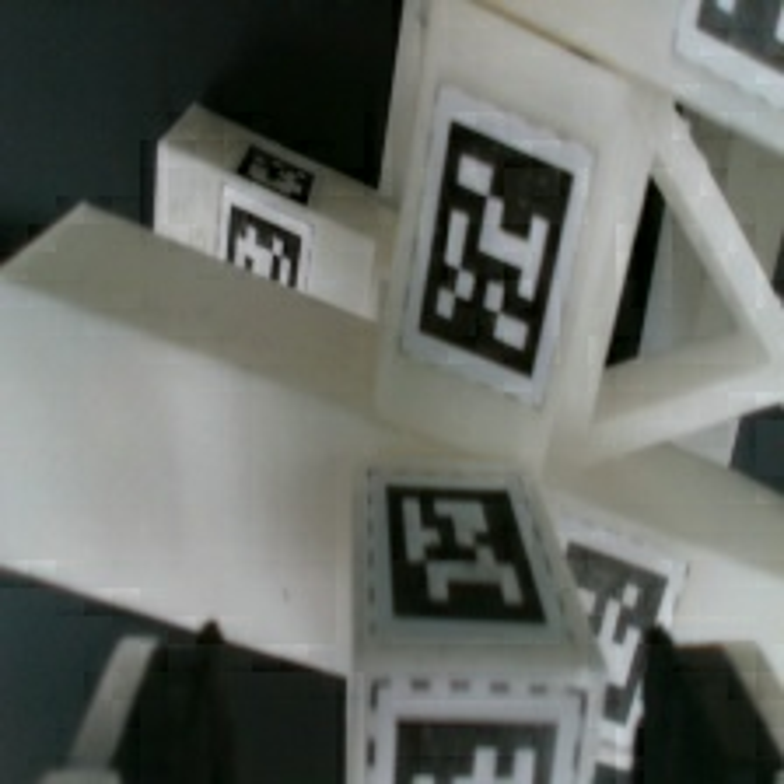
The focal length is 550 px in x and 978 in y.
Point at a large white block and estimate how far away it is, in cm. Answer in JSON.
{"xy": [474, 652], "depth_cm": 6.9}
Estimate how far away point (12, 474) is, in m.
0.09
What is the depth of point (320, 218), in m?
0.16
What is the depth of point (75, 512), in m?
0.09
